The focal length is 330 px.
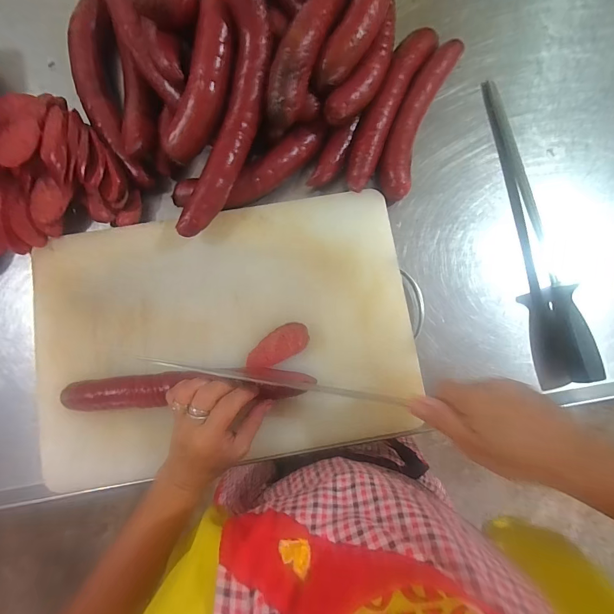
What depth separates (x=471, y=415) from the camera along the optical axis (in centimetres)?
25.9

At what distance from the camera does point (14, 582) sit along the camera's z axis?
1141mm

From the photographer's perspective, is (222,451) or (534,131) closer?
(222,451)

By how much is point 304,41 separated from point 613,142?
1.483 feet

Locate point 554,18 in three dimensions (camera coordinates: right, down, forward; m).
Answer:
(0.371, -0.432, 0.488)

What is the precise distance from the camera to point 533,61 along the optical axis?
473mm

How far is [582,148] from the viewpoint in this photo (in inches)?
17.93

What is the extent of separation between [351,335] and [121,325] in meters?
0.277

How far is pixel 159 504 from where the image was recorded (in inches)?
12.24

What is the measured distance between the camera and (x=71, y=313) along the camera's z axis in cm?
39.5

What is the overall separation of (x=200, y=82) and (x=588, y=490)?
50.2cm

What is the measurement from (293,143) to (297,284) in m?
0.181

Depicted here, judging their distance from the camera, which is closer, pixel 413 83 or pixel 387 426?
pixel 387 426

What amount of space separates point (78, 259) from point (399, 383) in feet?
1.370

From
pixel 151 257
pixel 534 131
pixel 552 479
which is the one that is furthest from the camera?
pixel 534 131

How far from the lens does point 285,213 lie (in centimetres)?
41.4

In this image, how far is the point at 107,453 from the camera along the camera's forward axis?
14.54 inches

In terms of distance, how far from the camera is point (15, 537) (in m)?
1.112

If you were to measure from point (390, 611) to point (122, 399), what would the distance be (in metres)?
0.301

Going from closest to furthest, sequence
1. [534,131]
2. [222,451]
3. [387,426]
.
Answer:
[222,451] < [387,426] < [534,131]

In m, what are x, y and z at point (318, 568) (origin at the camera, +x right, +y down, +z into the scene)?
(0.007, 0.159, 0.198)

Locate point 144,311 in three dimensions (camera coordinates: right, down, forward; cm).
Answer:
(-19.7, 0.5, 39.4)
